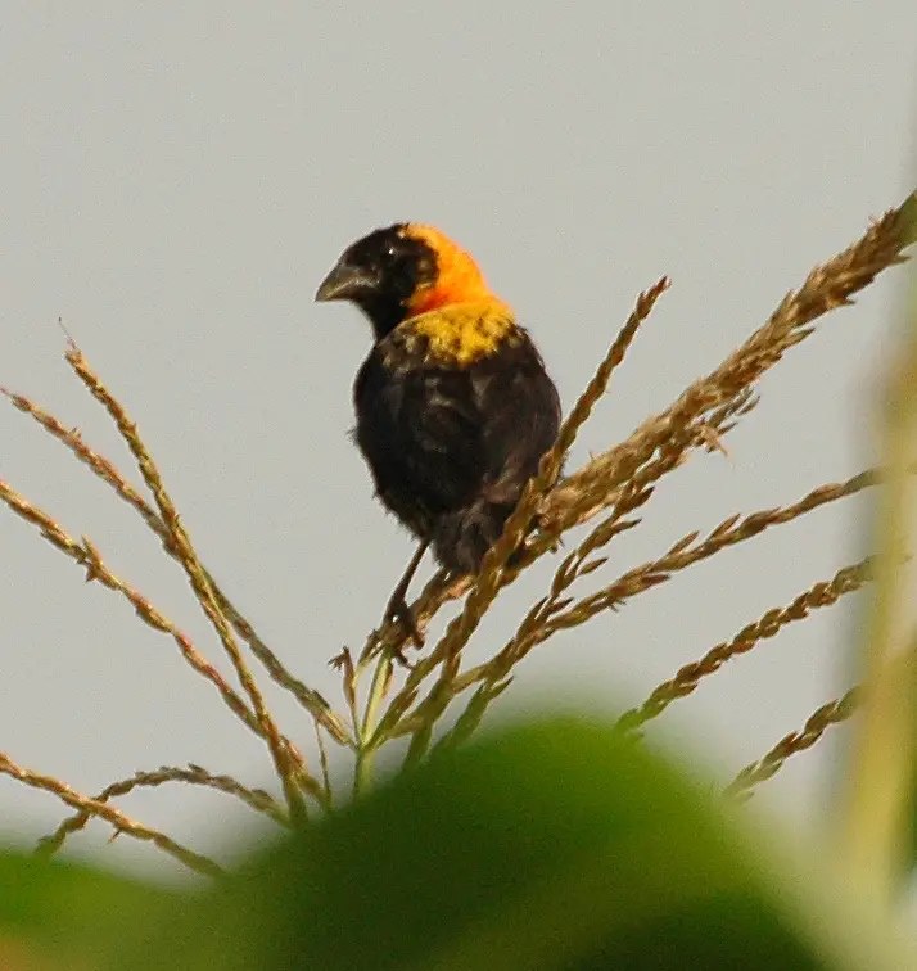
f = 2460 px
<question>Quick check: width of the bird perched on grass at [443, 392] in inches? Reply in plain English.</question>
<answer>Somewhere near 2 in.</answer>
